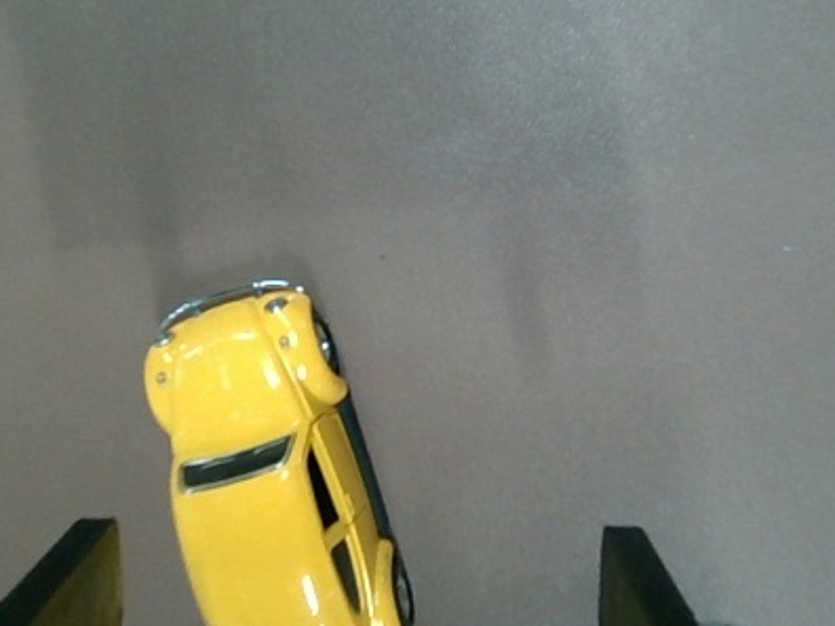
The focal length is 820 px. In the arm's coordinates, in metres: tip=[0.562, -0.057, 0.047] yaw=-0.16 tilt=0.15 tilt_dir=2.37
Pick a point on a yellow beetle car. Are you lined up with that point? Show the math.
Yellow beetle car: pixel (302, 589)
Going straight down, the gripper lands at: (401, 491)
Error right in the picture ≈ -0.018 m
Error up in the picture ≈ -0.013 m
Picture right, in the arm's axes = (cos(yaw), sin(yaw)) = (cos(-0.16), sin(-0.16)) = (0.987, -0.159)
Picture up, in the arm's axes = (-sin(yaw), cos(yaw)) = (0.159, 0.987)
Move = error right × picture right + error up × picture up = -0.018 × (0.987, -0.159) + (-0.013) × (0.159, 0.987) = (-0.020, -0.010) m
Target = tip + move = (0.562, -0.057) + (-0.020, -0.010) = (0.542, -0.067) m
Length of the move = √((-0.020)² + (-0.010)²) = 0.022 m
Lined up (within 0.02 m)? 0.022 ≥ 0.02, so no
